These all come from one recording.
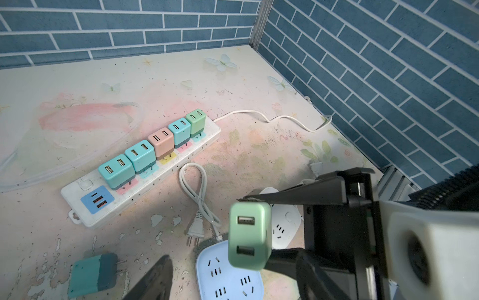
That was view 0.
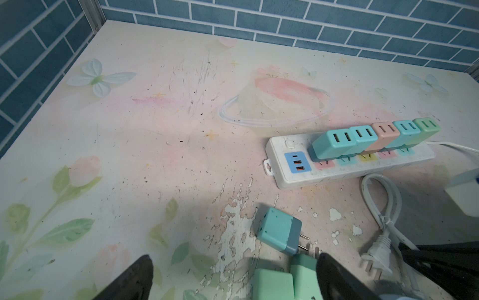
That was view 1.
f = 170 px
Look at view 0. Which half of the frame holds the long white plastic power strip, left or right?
Left.

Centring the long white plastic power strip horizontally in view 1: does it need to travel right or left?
Left.

